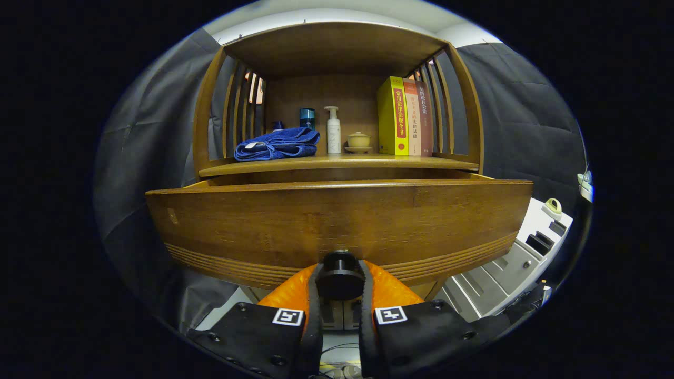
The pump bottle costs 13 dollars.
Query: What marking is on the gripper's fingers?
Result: Black-and-white square tags
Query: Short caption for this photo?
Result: Robot gripper at a wooden drawer
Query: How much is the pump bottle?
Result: The pump bottle costs 13 dollars.
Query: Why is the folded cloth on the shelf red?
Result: The folded cloth on the shelf is actually blue, not red.
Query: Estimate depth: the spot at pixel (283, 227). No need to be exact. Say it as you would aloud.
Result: one hundred thirty-one millimetres
